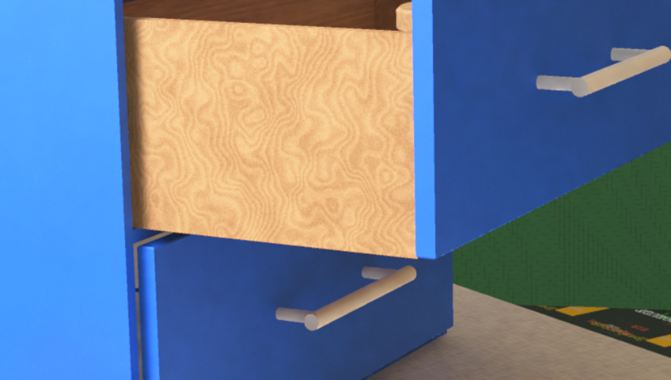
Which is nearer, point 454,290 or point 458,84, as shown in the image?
point 458,84

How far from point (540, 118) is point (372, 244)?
0.502ft

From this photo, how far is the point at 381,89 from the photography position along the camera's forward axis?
1.14 meters

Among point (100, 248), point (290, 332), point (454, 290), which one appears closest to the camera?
point (100, 248)

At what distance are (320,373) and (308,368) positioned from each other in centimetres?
1.8

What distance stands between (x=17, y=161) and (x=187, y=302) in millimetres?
132

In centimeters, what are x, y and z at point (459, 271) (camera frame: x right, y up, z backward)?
(27.1, -17.7, -461.2)

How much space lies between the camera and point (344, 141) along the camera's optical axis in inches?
45.57

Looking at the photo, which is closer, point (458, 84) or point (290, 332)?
point (458, 84)

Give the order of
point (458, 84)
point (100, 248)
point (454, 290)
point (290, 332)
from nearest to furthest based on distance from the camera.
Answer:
point (458, 84)
point (100, 248)
point (290, 332)
point (454, 290)

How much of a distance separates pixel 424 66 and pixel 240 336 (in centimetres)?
28.0

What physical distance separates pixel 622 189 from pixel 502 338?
2.94m

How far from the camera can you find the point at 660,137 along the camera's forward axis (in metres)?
1.43

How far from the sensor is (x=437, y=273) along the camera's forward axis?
157.1cm

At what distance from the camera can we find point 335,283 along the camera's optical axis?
1.43 m

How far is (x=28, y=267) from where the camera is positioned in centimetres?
126.5

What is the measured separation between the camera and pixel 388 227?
3.788 ft

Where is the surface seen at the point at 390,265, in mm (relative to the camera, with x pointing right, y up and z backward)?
(39, -54, -1501)

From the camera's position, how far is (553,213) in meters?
4.54

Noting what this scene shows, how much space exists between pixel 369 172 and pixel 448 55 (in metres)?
0.08

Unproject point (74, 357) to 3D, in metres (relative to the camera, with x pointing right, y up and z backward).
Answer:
(-0.156, -0.100, -1.261)

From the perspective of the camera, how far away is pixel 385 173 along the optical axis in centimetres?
114.9
